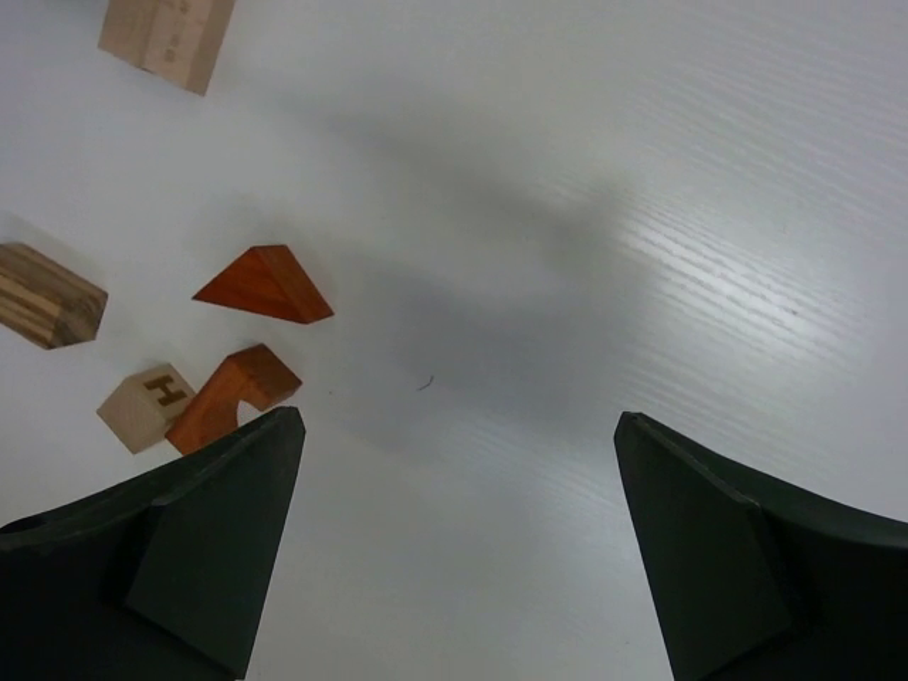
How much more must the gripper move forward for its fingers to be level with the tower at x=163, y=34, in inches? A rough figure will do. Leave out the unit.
7
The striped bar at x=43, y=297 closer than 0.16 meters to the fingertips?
no
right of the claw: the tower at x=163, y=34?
no
